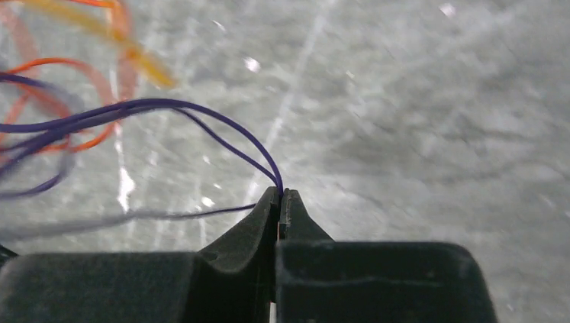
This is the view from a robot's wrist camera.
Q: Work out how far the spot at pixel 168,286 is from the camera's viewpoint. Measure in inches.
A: 1.3 inches
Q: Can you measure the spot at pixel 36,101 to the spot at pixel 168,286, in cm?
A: 33.6 centimeters
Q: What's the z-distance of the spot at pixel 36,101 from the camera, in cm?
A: 29.2 centimeters
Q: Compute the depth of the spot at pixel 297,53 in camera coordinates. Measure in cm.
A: 16.7 centimeters
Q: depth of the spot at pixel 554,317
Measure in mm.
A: 138 millimeters
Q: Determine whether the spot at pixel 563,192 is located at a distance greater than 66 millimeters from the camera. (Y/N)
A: Y
